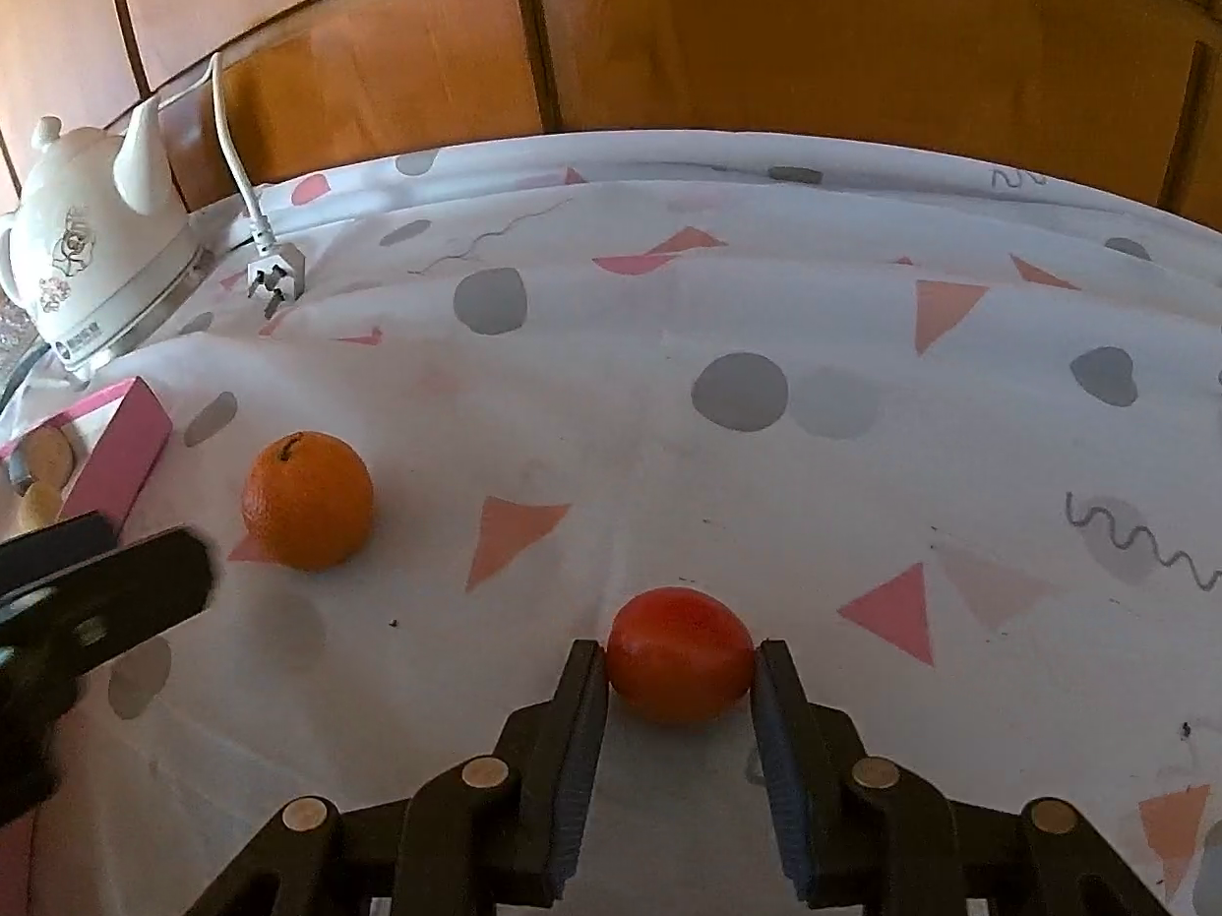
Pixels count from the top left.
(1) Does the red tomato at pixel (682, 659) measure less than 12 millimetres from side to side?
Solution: nope
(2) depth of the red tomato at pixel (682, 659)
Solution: It's about 108 millimetres away.
